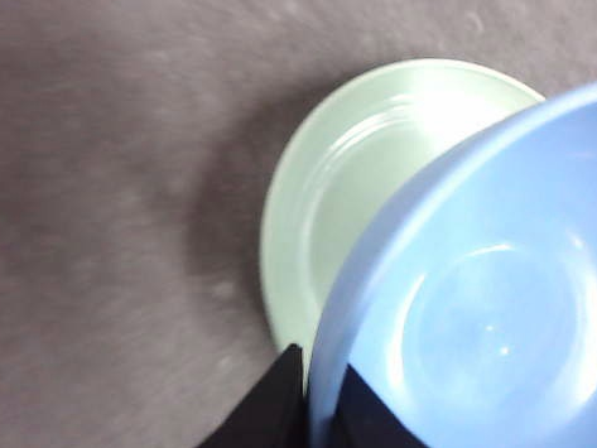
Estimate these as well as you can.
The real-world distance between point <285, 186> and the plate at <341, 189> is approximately 3.6 centimetres.
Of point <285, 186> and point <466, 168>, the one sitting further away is point <285, 186>.
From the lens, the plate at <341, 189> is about 27.5 centimetres away.
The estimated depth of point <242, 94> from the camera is 27.8 centimetres.
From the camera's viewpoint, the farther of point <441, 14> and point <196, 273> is point <441, 14>.
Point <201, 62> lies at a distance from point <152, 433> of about 16.8 centimetres.
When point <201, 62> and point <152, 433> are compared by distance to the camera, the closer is point <152, 433>.
